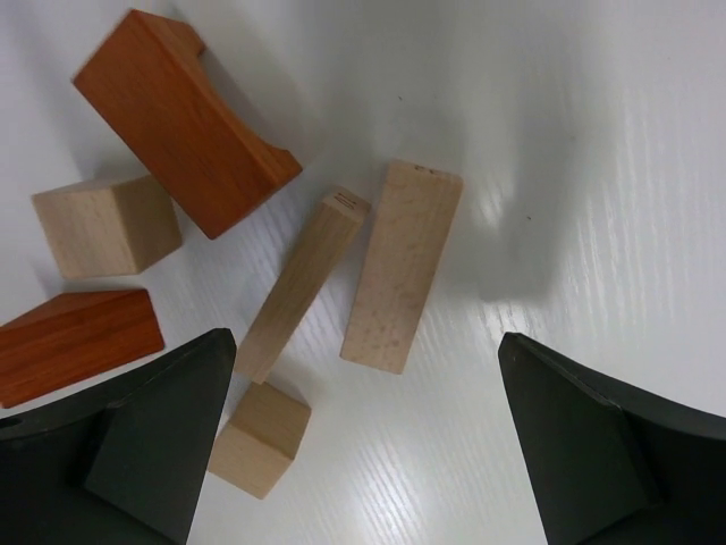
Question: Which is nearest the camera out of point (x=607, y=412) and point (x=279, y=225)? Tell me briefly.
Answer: Looking at point (x=607, y=412) and point (x=279, y=225), what sits nearer the lens is point (x=607, y=412).

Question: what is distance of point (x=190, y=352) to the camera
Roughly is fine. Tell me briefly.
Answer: From where the picture was taken, point (x=190, y=352) is about 12 cm away.

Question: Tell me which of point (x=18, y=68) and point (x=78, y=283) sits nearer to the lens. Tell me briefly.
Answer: Between point (x=18, y=68) and point (x=78, y=283), the lens is nearest to point (x=18, y=68).

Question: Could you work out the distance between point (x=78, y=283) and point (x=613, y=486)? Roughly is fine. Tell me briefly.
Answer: The 3D distance between point (x=78, y=283) and point (x=613, y=486) comes to 20 cm.

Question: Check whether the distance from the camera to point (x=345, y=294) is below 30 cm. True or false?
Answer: true

